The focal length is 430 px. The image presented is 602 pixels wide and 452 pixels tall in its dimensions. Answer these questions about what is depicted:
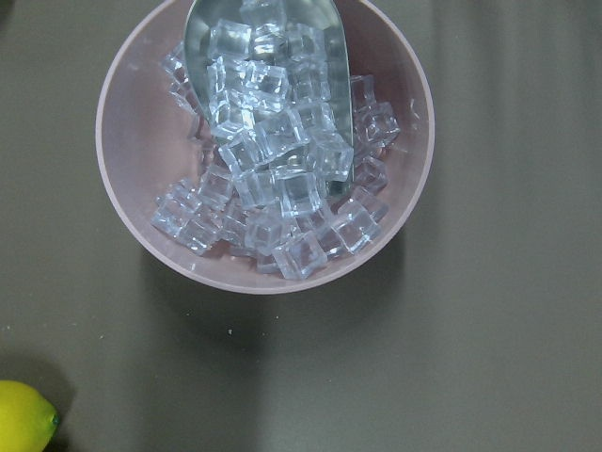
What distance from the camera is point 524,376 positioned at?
0.329 metres

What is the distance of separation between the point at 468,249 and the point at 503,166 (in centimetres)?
7.4

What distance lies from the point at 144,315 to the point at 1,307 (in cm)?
11.3

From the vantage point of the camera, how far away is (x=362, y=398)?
0.327 m

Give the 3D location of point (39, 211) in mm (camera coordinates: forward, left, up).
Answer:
(348, 210, 11)

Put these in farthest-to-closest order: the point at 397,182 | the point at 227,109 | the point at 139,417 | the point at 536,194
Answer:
1. the point at 536,194
2. the point at 139,417
3. the point at 397,182
4. the point at 227,109

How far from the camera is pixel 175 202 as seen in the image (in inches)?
11.16

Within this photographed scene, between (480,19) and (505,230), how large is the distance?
7.12 inches

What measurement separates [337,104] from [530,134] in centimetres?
18.7

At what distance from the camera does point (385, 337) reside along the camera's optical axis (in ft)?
1.093

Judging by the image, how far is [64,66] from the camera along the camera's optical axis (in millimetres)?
366

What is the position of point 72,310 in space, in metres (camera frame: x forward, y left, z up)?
(0.337, 0.178, -0.066)

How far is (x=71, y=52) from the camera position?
14.47 inches

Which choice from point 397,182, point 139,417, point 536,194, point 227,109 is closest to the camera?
point 227,109

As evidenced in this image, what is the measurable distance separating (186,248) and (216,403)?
0.127 m

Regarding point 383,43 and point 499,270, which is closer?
point 383,43

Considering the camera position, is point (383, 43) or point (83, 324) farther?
point (83, 324)

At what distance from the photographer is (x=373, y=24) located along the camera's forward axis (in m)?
0.275

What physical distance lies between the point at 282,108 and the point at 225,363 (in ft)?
0.636

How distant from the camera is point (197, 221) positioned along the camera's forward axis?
0.286m

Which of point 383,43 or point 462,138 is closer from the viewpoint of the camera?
point 383,43

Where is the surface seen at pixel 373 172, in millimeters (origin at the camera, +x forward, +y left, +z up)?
(308, -51, 37)

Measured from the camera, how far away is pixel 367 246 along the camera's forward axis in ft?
0.859
